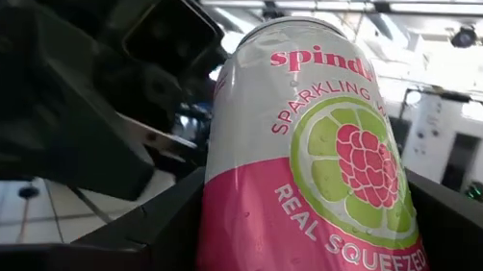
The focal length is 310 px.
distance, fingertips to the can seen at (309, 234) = 4.0 cm
